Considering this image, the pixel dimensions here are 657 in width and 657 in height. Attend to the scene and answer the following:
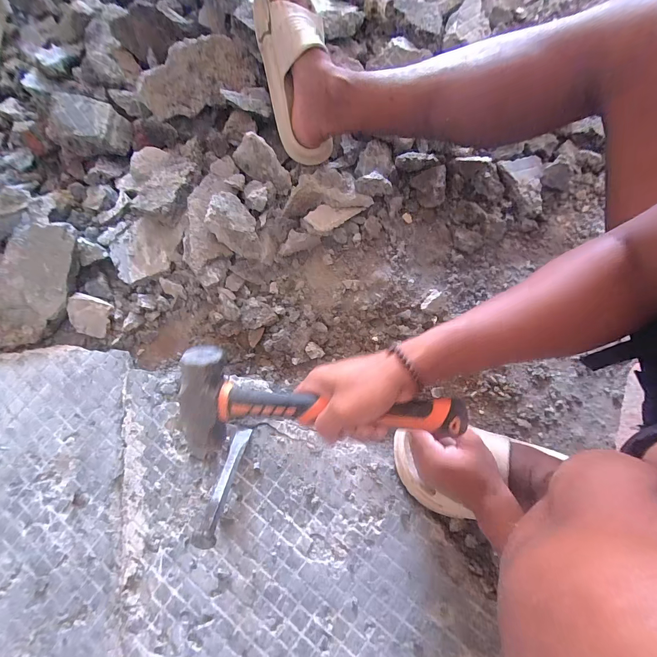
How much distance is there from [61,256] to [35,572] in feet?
1.504

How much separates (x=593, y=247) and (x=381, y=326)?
0.294 meters

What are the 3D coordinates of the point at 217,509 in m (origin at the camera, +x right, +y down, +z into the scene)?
(-0.123, 0.201, 0.368)

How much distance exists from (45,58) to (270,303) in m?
0.622

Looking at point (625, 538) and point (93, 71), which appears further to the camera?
point (93, 71)

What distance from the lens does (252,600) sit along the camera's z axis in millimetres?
428

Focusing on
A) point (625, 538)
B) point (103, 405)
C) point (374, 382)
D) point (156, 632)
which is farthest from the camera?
point (103, 405)

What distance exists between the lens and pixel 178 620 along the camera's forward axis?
0.425 m

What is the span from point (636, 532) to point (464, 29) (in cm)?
85.7

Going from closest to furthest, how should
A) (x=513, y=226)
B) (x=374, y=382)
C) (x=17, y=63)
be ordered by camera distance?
(x=374, y=382)
(x=513, y=226)
(x=17, y=63)

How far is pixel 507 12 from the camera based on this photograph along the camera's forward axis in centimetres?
68.2

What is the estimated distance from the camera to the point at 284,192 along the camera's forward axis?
23.40 inches

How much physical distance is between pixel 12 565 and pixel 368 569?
48.0 cm

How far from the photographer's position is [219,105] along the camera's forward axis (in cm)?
59.1

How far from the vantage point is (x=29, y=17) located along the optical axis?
2.320ft

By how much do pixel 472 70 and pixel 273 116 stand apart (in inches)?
13.17

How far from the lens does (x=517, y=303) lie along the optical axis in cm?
30.6

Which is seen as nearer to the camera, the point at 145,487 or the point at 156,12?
the point at 145,487

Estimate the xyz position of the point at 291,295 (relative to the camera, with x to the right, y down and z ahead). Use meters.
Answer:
(-0.062, -0.057, 0.568)

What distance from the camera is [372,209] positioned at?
1.909ft

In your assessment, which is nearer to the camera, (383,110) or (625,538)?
(625,538)

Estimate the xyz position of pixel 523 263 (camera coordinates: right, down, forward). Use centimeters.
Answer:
(33.1, -11.0, 56.3)

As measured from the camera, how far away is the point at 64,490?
47.2 cm
